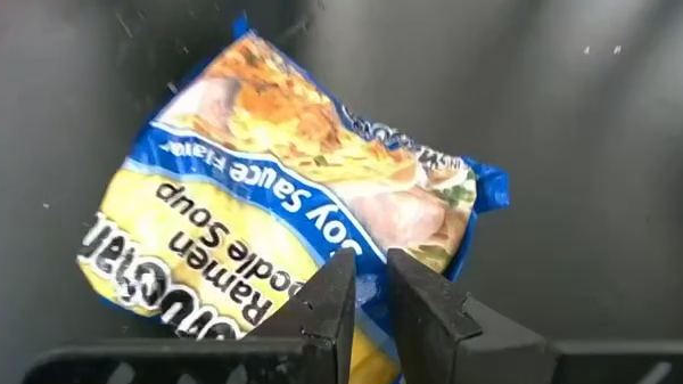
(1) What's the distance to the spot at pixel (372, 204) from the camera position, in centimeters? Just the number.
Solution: 11.5
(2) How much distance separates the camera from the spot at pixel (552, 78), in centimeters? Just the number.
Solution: 21.2
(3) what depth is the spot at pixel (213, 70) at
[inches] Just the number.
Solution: 5.4
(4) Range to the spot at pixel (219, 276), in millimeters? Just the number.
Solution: 105
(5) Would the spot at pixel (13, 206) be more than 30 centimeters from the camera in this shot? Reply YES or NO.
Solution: NO
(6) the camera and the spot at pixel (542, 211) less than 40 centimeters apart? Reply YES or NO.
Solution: YES
